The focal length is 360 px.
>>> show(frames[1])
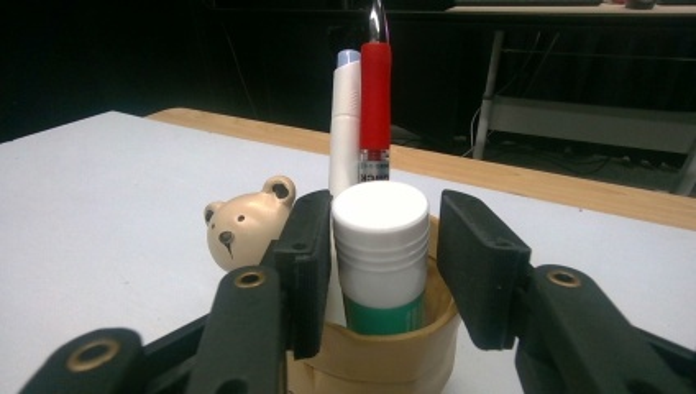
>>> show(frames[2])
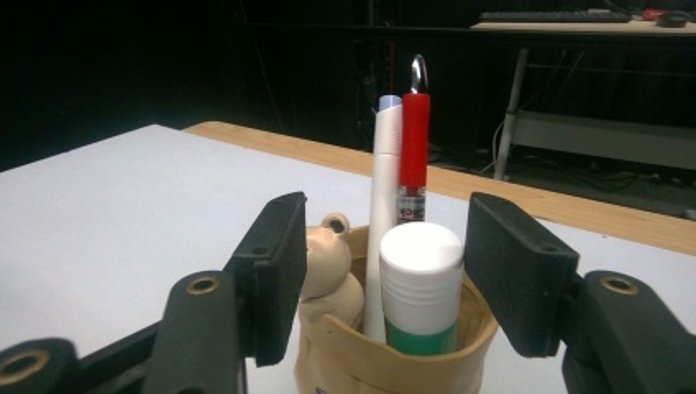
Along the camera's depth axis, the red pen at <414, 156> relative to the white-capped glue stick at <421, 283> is farther.
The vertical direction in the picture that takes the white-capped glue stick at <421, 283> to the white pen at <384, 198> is up.
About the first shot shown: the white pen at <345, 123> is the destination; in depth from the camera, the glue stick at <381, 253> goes farther
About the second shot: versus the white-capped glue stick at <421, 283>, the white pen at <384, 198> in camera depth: farther
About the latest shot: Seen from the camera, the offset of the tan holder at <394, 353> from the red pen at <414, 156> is 1 cm left, 6 cm down and 4 cm back.
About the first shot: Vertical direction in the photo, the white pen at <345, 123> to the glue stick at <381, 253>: down.
